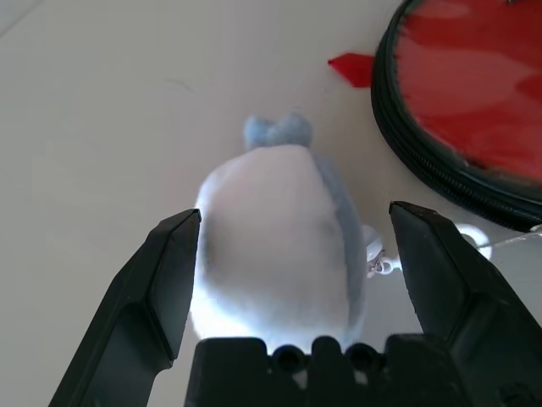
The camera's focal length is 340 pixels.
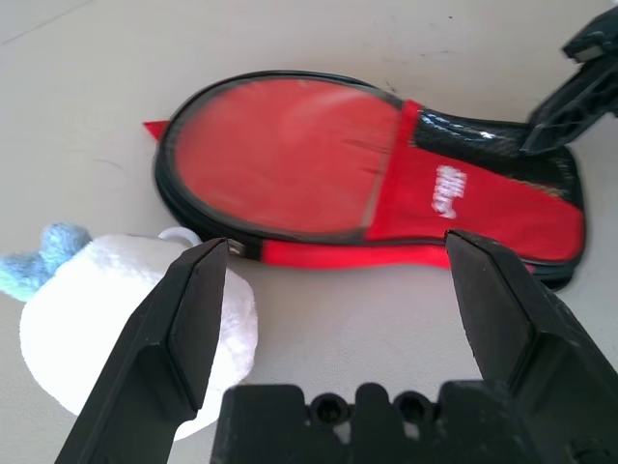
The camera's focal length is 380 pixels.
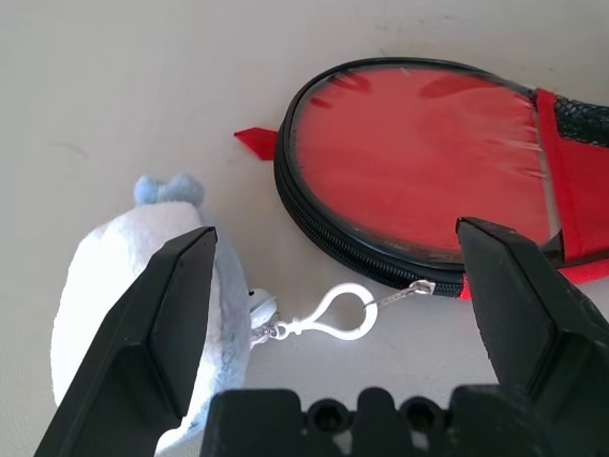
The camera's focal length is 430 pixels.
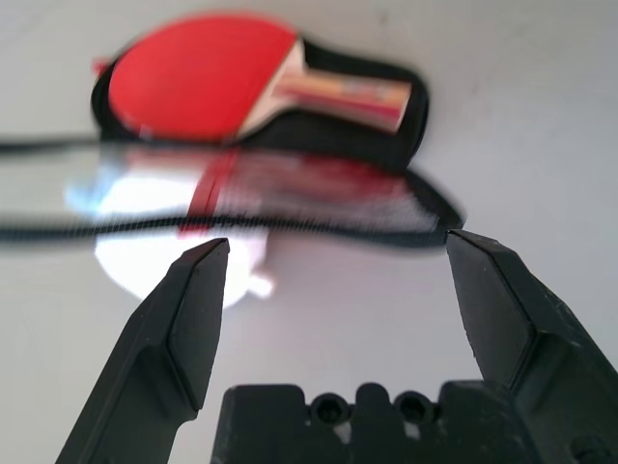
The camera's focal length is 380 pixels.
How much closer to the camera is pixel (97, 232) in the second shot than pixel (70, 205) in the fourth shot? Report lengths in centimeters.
3.7
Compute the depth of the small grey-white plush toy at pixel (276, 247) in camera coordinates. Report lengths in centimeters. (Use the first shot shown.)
12.1
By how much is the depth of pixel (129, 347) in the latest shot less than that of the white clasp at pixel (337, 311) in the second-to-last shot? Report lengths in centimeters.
13.5
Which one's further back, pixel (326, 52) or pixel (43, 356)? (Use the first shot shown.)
pixel (326, 52)
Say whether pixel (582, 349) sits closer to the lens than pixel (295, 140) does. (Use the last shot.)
Yep
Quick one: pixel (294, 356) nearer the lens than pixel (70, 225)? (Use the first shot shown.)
Yep
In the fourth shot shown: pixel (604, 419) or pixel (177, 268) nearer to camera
pixel (604, 419)
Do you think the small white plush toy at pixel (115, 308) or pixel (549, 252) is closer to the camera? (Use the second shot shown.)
small white plush toy at pixel (115, 308)
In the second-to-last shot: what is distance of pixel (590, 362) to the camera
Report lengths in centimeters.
7.2
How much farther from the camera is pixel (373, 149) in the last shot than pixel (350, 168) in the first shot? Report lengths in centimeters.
8.0
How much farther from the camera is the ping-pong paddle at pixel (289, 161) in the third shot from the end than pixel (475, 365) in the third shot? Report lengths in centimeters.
6.3
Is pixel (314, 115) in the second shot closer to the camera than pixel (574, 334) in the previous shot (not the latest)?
Nope
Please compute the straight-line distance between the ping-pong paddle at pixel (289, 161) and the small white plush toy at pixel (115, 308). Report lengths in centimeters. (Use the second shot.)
15.3
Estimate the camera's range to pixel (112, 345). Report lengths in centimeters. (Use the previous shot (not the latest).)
7.7
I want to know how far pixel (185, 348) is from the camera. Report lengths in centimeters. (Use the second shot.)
8.6
